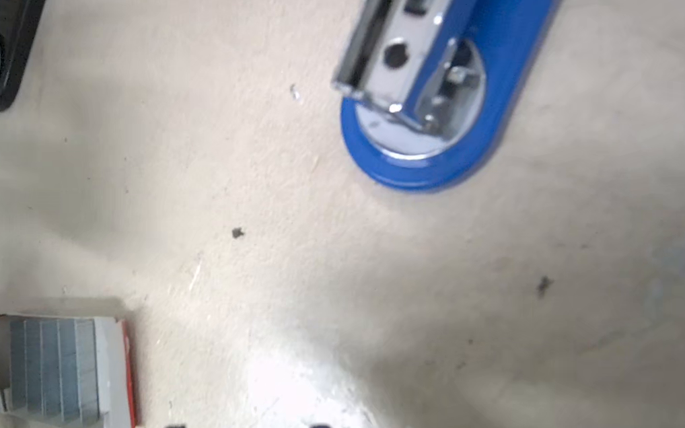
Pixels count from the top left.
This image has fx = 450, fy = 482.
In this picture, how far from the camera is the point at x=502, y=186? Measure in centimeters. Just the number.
11.2

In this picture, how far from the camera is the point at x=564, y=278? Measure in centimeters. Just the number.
10.8

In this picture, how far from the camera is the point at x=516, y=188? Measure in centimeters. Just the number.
11.1

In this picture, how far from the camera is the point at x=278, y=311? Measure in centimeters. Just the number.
13.4

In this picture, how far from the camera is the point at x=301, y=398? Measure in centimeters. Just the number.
13.1

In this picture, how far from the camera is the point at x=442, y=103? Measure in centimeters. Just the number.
10.6

